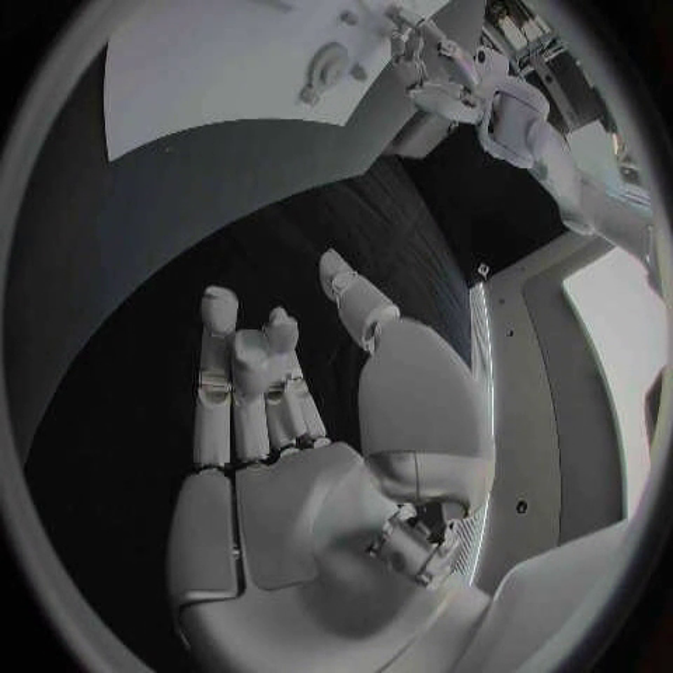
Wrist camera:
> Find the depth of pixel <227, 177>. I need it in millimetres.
210 mm
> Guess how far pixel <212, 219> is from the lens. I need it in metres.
0.251 m
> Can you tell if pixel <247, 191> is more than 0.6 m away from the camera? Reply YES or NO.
NO
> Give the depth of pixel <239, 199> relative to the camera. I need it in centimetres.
27.4 cm
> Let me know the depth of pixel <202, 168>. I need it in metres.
0.162 m
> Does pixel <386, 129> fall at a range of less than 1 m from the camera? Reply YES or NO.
YES
